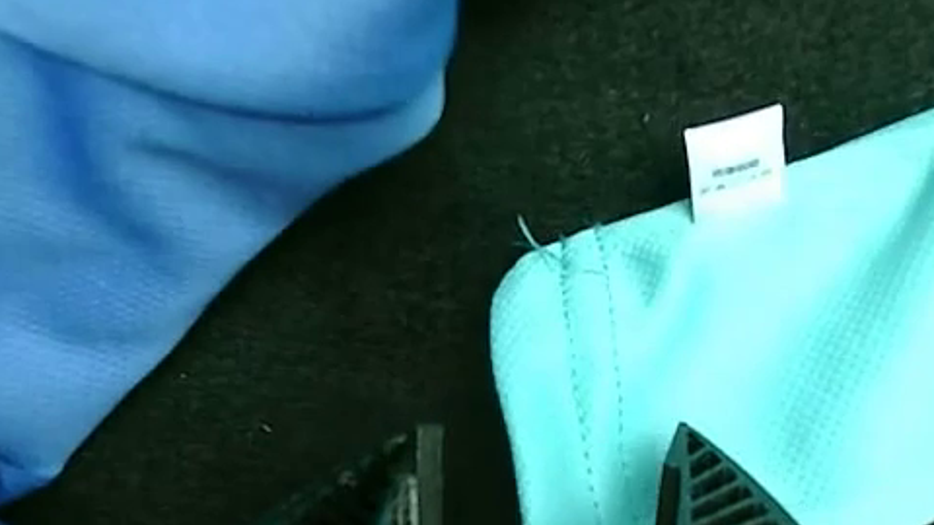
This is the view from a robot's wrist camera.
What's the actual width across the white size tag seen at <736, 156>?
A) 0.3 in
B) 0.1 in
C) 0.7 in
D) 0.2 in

C

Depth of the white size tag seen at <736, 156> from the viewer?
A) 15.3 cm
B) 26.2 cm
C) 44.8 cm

A

